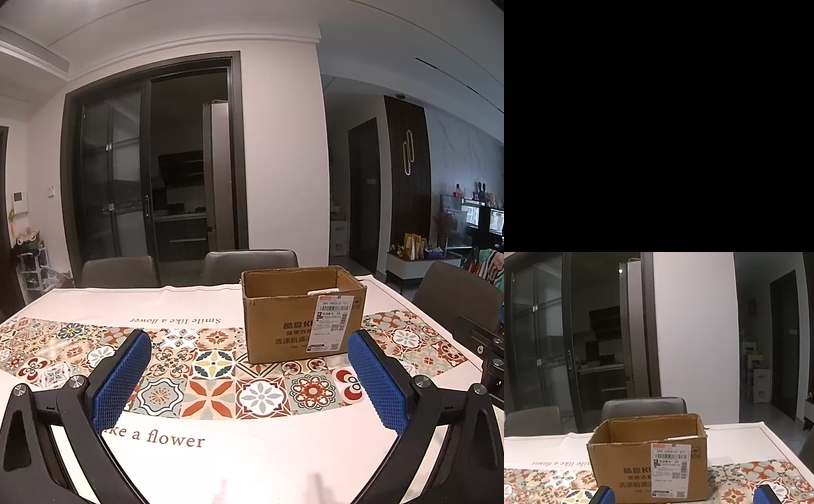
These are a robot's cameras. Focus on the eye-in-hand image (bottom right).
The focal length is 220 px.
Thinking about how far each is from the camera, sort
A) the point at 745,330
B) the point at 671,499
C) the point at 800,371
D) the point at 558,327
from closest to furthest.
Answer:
the point at 671,499, the point at 558,327, the point at 800,371, the point at 745,330

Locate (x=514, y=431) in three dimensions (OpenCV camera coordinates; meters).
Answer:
(-0.730, 0.222, 0.936)

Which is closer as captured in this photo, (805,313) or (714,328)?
(714,328)

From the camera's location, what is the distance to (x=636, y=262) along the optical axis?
5.607ft

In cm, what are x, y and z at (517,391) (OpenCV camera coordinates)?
(-137.6, 5.3, 188.5)

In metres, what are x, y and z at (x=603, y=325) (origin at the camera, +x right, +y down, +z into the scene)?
(-0.949, -0.925, 3.729)

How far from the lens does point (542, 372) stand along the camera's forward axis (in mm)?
1837

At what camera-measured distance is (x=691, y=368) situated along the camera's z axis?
160.5cm

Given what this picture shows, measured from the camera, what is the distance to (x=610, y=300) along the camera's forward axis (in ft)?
11.84

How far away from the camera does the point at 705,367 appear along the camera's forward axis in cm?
159.5

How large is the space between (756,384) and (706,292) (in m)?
2.40

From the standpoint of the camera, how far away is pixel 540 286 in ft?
5.66

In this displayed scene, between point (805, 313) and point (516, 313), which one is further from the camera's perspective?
point (805, 313)

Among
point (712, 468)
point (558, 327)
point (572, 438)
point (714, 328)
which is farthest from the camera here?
point (558, 327)

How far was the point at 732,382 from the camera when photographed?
5.224 ft

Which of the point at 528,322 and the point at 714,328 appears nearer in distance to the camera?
the point at 714,328

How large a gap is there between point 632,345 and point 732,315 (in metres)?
0.82

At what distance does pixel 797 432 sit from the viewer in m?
2.24

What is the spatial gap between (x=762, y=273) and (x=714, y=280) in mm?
2393

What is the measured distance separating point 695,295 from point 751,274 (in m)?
2.60

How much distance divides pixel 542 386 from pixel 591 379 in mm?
1830

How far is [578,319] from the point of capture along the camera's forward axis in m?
3.71

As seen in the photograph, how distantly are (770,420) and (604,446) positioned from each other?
2837mm
